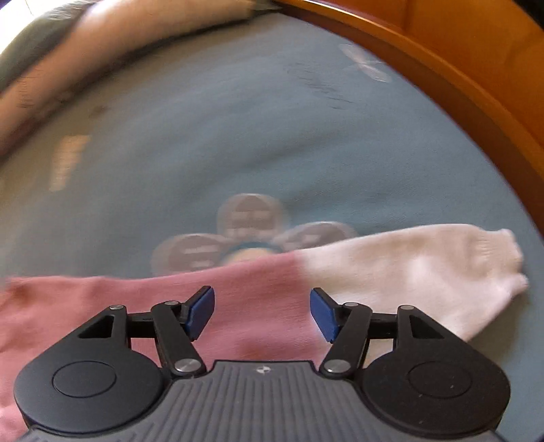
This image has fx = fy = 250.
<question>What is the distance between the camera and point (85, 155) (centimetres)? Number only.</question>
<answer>28.7</answer>
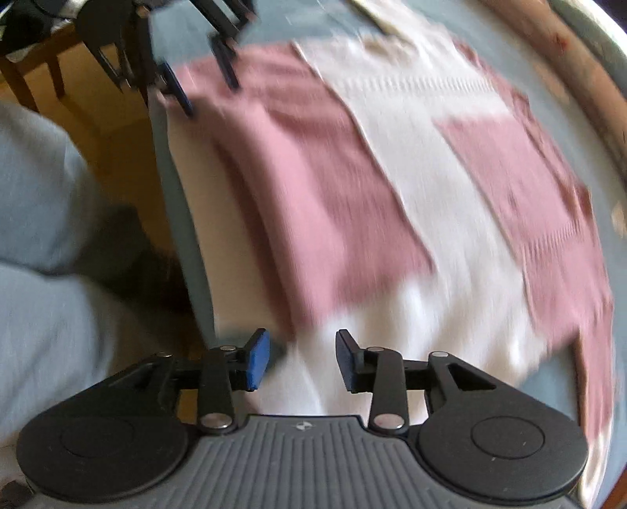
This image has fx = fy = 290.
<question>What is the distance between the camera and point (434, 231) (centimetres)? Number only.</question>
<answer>20.8</answer>
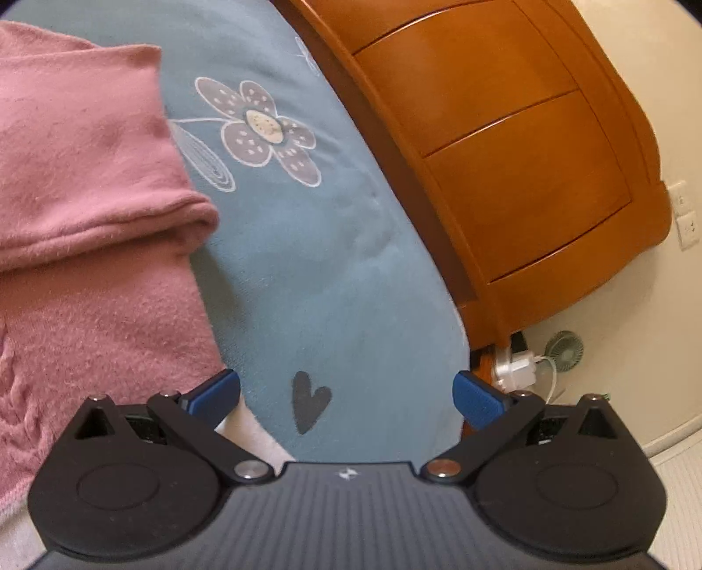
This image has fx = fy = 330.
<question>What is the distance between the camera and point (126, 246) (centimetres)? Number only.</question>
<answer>10.6</answer>
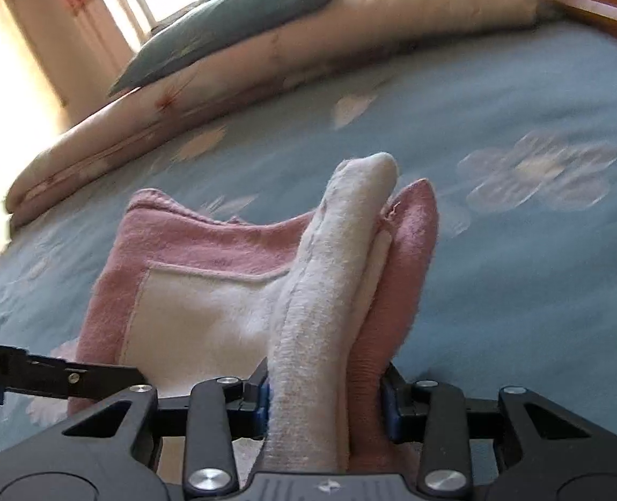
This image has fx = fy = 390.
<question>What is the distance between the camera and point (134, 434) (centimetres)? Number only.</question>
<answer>6.6</answer>
